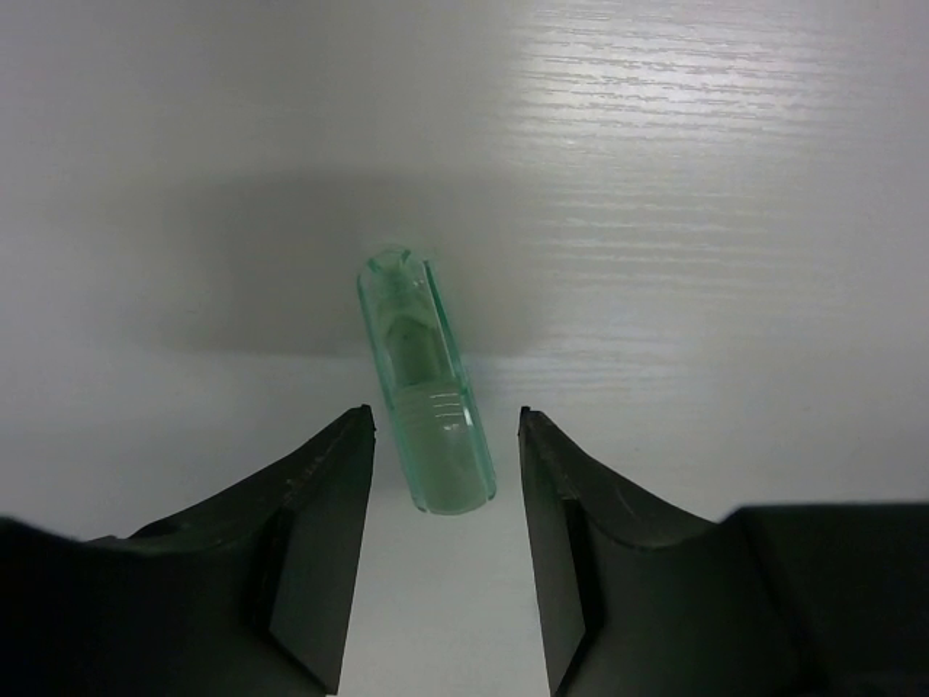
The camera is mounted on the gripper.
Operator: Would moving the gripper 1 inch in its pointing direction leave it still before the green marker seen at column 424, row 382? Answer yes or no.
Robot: No
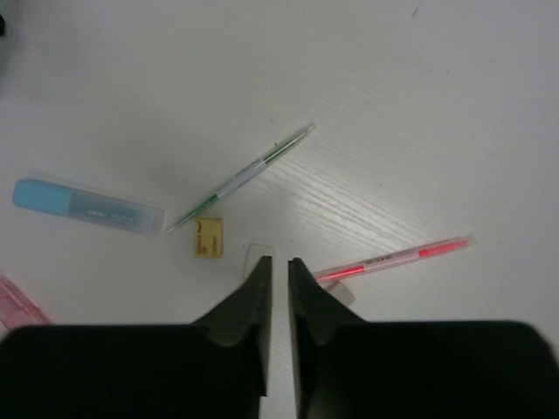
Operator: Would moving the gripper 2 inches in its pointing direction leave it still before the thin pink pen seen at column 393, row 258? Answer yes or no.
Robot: Yes
